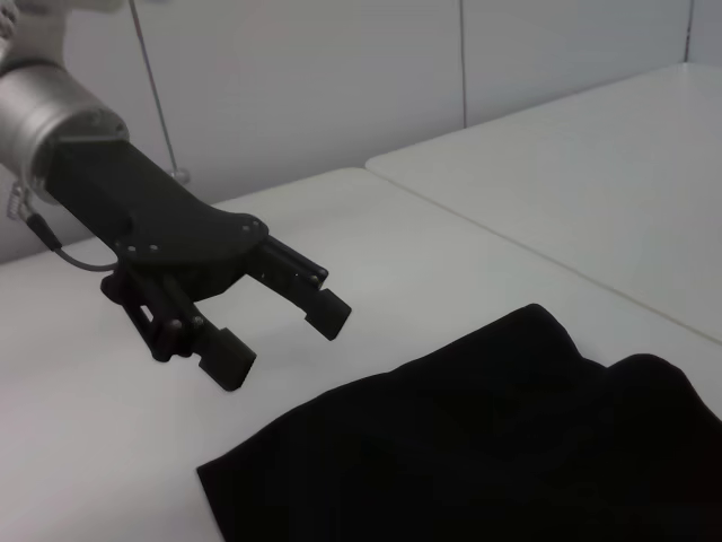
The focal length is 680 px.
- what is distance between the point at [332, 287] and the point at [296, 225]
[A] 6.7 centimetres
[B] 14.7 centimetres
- B
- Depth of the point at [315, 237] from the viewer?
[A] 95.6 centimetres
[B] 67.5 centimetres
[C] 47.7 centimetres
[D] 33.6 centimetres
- B
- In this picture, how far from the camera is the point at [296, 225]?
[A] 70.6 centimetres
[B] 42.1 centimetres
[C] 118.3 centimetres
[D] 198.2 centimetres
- A
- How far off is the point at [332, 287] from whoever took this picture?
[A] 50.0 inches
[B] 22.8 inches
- B
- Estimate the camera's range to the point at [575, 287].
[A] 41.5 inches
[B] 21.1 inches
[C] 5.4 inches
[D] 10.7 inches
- B
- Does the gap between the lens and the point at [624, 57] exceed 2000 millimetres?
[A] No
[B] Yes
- A
